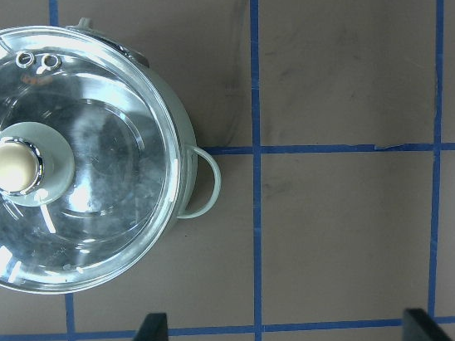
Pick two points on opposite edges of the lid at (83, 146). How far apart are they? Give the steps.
Actual span ≈ 23.0 cm
Opposite edges: (83, 34), (83, 288)
Span in pixels = 288 - 34 = 254 px
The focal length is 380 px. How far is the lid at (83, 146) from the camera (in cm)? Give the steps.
Depth = focal length × actual span / span in pixels = 380 × 23.0 / 254 = 34.4 cm
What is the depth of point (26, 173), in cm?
28.5
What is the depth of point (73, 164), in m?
0.318
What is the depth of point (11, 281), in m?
0.362
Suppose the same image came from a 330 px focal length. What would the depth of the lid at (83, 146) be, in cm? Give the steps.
Depth = focal length × actual span / span in pixels = 330 × 23.0 / 254 = 29.9 cm
